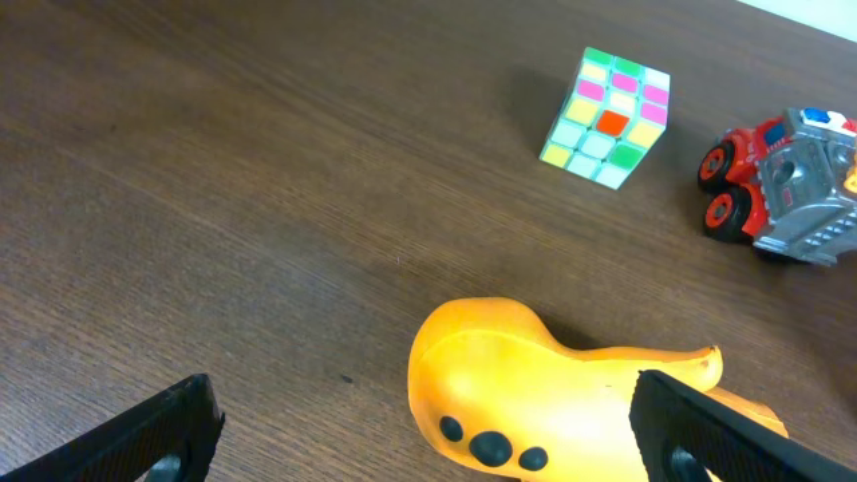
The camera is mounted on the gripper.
**After mirroring the image horizontally, which of the two has the larger x coordinate, the truck or the multicoloured puzzle cube at column 608, row 127?
A) the multicoloured puzzle cube B) the truck**
A) the multicoloured puzzle cube

**Which direction word would mislead someone about where the multicoloured puzzle cube at column 608, row 127 is relative to the truck, right or left?
A) right B) left**
A) right

**If a fog effect that thickens with distance were added to this image, which of the truck or the yellow toy animal would stay more clearly visible?
A) the yellow toy animal B) the truck**
A) the yellow toy animal

**If they were exactly equal in size, which would fill more of the frame: the truck or the yellow toy animal?
A) the truck B) the yellow toy animal**
B) the yellow toy animal

